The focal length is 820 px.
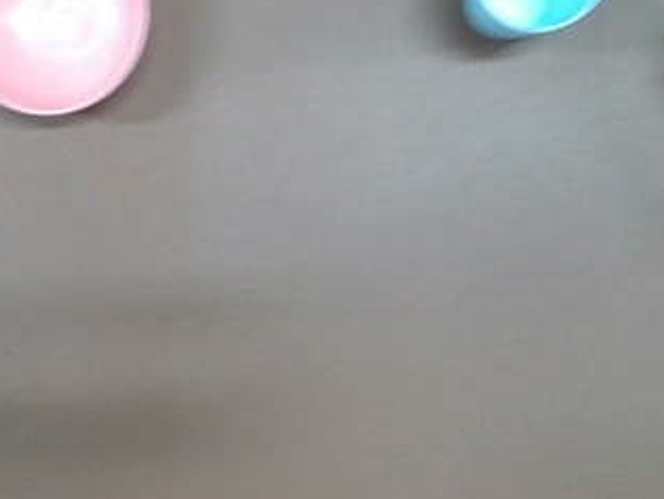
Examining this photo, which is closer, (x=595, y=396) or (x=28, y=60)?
(x=28, y=60)

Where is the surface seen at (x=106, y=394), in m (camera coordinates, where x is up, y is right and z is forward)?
(-0.110, -0.170, 0.598)

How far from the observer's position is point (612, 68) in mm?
590

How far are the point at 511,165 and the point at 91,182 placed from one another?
0.300 m

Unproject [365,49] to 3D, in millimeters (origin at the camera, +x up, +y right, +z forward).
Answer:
(140, 22, 584)

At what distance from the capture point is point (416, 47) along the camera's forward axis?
585mm

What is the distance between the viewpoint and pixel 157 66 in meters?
0.580

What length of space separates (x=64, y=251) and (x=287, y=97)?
199 millimetres

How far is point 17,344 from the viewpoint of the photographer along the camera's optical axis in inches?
23.32

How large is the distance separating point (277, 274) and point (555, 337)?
8.02 inches

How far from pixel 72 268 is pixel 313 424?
0.699 ft

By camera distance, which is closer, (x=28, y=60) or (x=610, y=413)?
(x=28, y=60)

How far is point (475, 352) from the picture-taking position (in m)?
0.603

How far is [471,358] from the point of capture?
1.980 feet

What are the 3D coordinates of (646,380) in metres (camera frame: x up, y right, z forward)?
(-0.094, 0.221, 0.608)

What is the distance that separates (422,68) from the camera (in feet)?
1.922

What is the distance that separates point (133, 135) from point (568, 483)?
40.5 centimetres

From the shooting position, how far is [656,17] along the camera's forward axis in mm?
588

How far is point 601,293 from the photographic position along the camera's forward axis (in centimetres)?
60.2

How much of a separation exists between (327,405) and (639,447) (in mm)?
225
